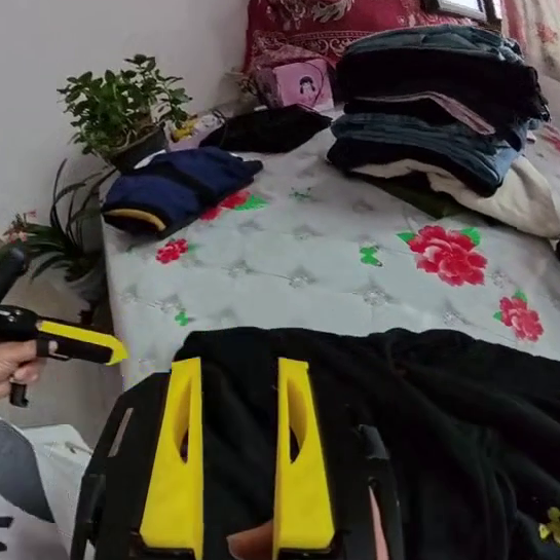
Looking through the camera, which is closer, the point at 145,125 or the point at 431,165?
the point at 431,165

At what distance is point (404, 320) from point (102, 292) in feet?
4.13

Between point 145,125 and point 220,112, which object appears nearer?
point 145,125

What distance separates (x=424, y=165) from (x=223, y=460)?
23.35 inches

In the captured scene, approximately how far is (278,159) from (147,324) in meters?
0.56

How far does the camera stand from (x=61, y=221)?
1023 millimetres

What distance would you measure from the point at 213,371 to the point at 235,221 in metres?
0.37

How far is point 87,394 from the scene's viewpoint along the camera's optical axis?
109.2 cm

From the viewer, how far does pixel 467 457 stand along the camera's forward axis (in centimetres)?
21.3

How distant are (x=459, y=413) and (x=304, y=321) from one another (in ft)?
0.75

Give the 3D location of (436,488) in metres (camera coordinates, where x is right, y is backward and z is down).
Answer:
(0.156, -0.201, 0.173)

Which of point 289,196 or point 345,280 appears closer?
point 345,280

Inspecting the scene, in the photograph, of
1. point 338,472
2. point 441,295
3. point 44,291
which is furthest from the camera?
point 44,291

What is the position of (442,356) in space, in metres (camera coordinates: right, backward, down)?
(0.193, -0.309, 0.075)

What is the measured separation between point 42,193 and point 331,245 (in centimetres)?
120.1

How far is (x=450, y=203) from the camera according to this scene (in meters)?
0.51

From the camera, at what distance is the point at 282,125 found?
0.83 metres

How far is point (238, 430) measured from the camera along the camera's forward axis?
27.7 cm

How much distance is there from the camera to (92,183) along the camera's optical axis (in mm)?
1072

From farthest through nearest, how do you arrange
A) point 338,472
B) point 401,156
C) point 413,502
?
point 401,156 → point 413,502 → point 338,472

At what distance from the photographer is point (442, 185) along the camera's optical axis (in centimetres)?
51.0

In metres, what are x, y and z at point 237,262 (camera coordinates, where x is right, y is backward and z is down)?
(-0.074, -0.520, -0.032)

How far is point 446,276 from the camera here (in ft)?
1.39
